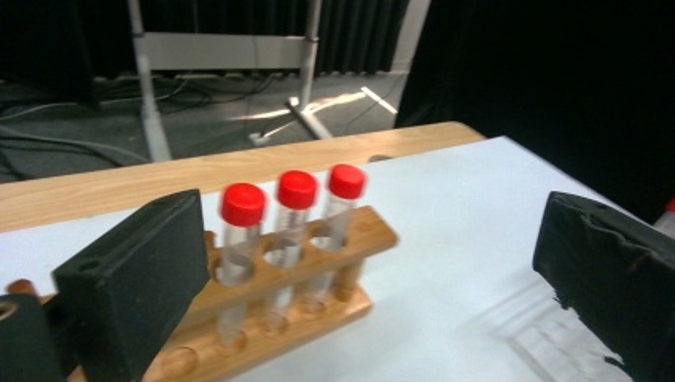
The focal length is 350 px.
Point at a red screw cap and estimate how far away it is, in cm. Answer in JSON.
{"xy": [242, 202], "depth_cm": 15.5}
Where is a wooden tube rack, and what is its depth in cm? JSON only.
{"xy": [193, 358], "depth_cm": 20.8}
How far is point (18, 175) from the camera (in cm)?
115.0
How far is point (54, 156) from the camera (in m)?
1.256
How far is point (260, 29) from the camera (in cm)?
189.6
